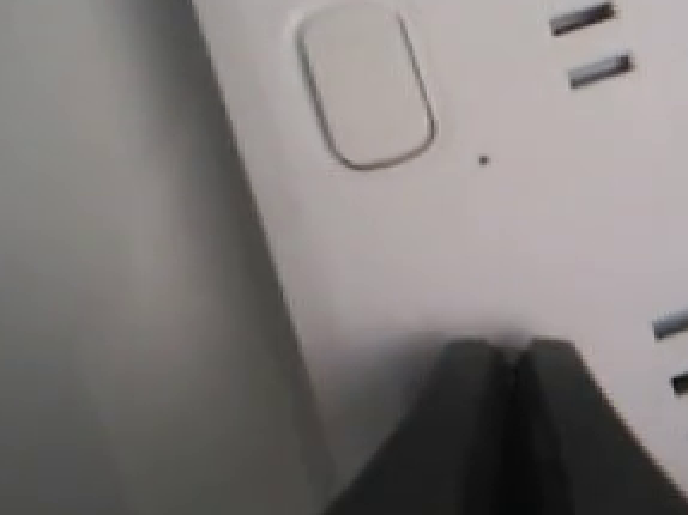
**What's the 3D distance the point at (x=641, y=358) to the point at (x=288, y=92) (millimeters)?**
Just about 47mm.

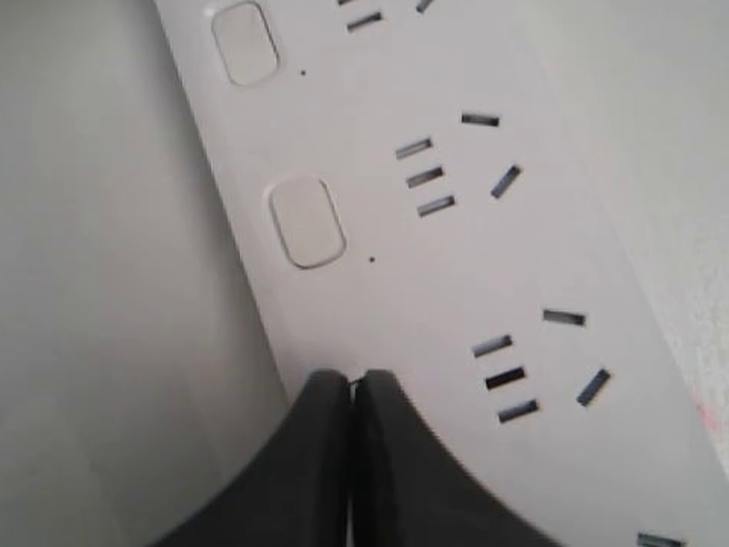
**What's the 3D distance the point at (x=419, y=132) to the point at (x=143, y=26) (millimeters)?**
Just about 83mm.

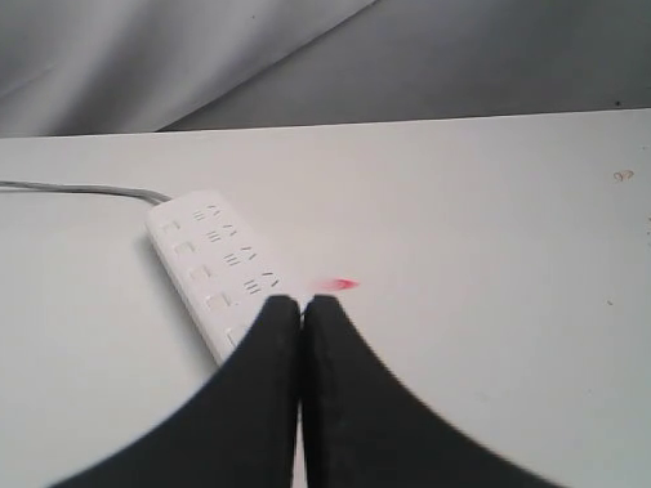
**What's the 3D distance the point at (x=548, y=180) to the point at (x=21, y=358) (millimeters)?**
Just about 431mm.

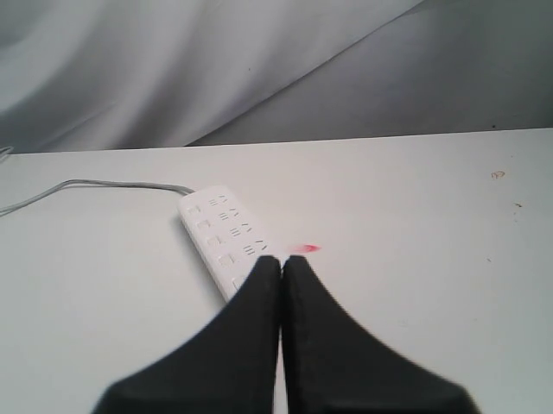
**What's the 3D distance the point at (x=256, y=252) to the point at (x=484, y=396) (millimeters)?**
Just about 228mm.

